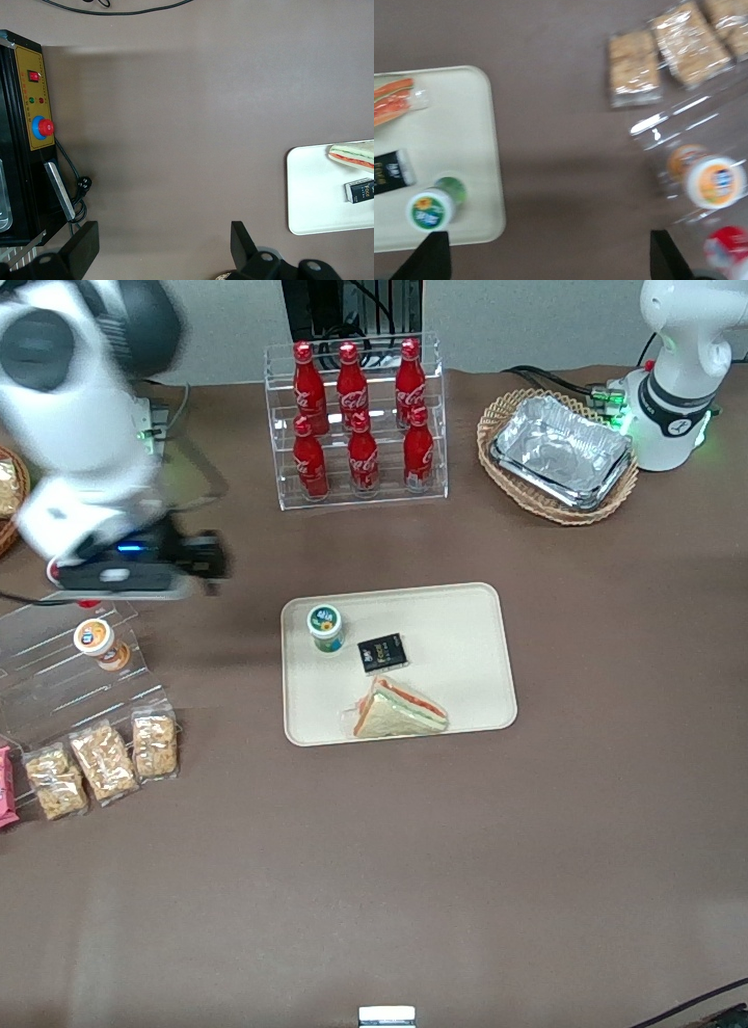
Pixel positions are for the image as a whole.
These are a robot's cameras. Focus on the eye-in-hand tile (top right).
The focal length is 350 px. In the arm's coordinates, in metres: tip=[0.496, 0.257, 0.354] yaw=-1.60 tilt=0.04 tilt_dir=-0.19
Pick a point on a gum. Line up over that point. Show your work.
Gum: pixel (430, 208)
Spot straight below the gripper: (567, 131)
Gap right in the picture ≈ -0.175 m
Gap up in the picture ≈ -0.083 m
Picture right, in the arm's axes = (cos(yaw), sin(yaw)) = (cos(-1.60), sin(-1.60)) = (-0.029, -1.000)
Picture up, in the arm's axes = (-sin(yaw), cos(yaw)) = (1.000, -0.029)
Move = gap right × picture right + gap up × picture up = -0.175 × (-0.029, -1.000) + (-0.083) × (1.000, -0.029) = (-0.078, 0.177) m
New position = tip + move = (0.496, 0.257) + (-0.078, 0.177) = (0.418, 0.434) m
Length of the move = √((-0.078)² + 0.177²) = 0.193 m
Lined up before the move (within 0.02 m)? 0.193 ≥ 0.02, so no
